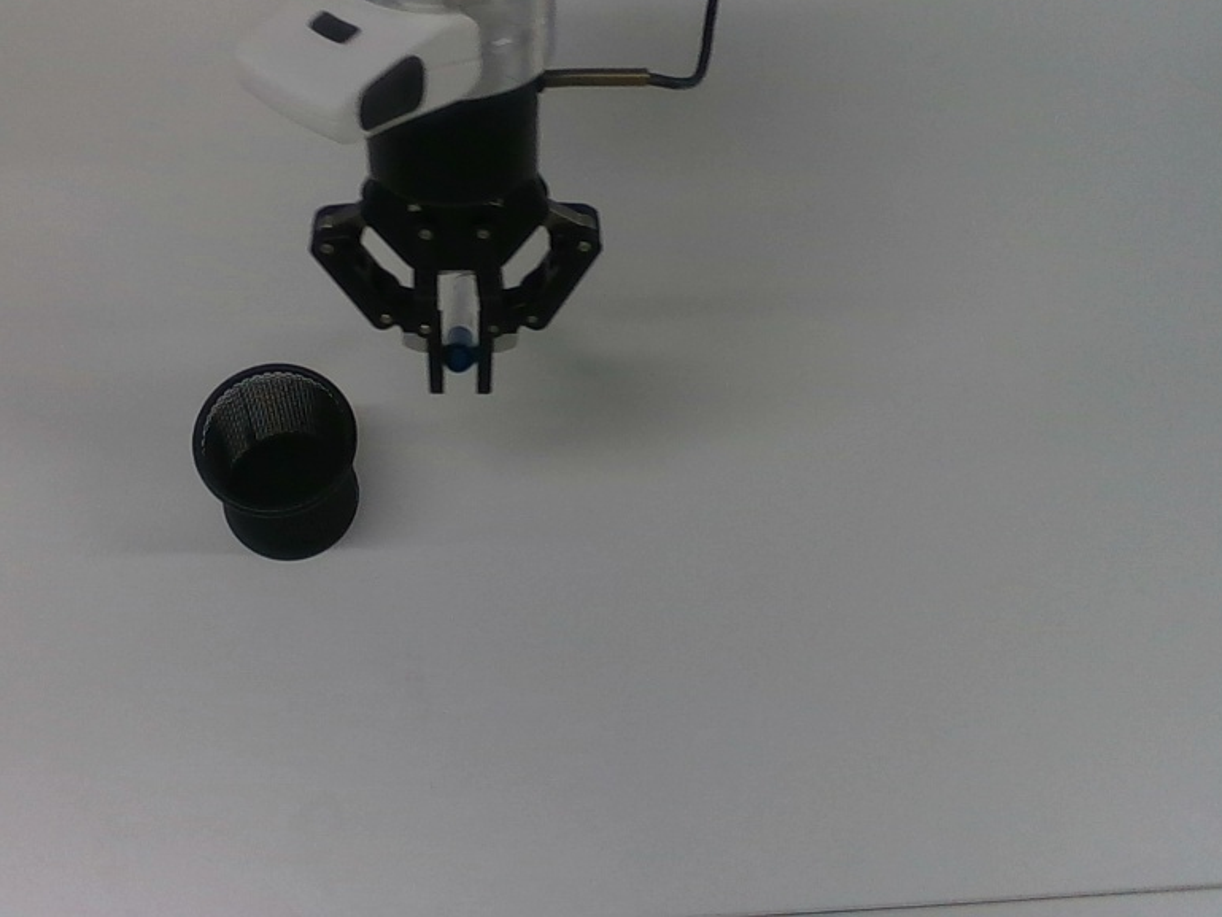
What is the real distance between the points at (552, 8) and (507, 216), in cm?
10.3
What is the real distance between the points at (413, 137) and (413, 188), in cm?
2.5
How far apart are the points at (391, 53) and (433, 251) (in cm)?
12.8
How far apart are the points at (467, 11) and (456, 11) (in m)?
0.004
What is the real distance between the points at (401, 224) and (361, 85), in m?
0.12
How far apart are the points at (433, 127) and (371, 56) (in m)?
0.06
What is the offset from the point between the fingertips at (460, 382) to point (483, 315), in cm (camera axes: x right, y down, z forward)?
1.2, -3.2, -4.3
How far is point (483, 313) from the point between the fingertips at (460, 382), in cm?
5.5
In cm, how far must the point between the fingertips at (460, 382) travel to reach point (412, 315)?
5.7
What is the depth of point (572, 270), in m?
0.64
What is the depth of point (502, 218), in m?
0.62
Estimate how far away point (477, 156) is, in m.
0.57
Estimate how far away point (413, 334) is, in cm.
66.3
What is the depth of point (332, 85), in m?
0.51
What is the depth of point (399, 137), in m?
0.57
